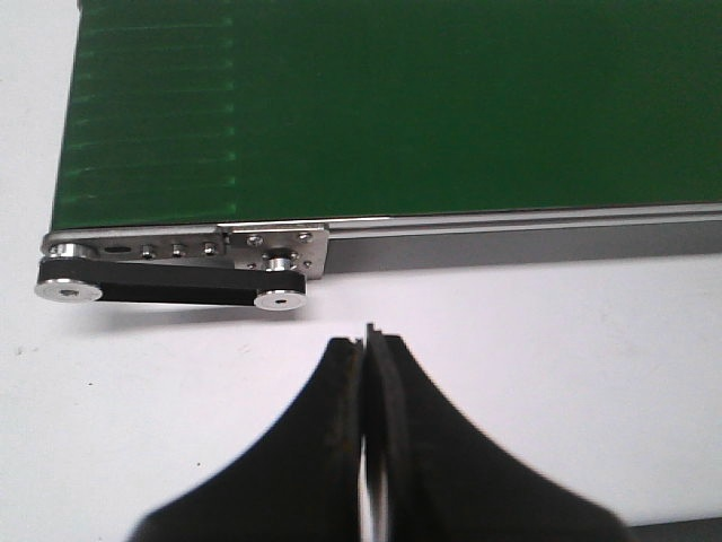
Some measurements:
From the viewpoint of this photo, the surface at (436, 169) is 29.4 cm away.
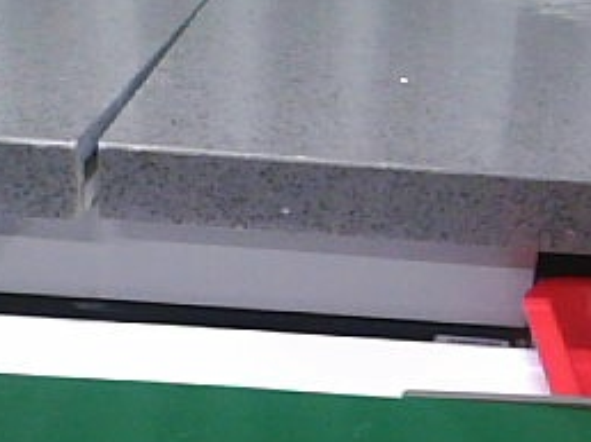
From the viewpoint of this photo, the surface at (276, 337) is 56.7 cm away.
